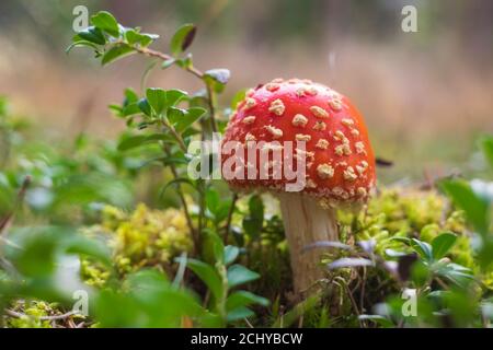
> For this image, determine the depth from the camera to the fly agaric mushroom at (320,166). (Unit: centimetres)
30.8
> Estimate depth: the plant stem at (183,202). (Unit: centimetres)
35.4
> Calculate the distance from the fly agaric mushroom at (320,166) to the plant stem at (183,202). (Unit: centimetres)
7.6
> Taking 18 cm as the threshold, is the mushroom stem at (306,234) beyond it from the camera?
yes
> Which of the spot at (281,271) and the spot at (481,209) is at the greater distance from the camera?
spot at (281,271)
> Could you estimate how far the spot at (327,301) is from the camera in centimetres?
32.0
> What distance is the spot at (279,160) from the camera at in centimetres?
30.9
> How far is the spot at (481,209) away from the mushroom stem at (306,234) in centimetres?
11.7
